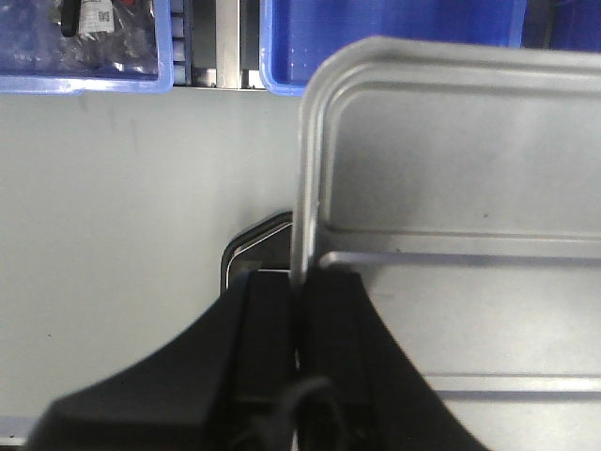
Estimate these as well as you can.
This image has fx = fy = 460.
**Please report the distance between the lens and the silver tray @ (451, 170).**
approx. 130 millimetres

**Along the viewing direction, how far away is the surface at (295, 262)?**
approx. 124 millimetres

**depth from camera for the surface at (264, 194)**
approx. 1066 millimetres

